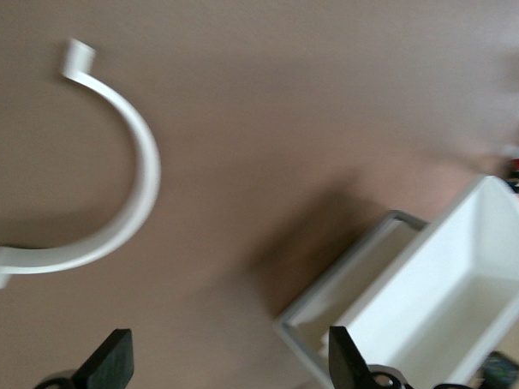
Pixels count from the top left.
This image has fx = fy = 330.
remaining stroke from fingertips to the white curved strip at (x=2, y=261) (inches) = 3.5
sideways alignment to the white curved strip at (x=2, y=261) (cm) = left 18.2
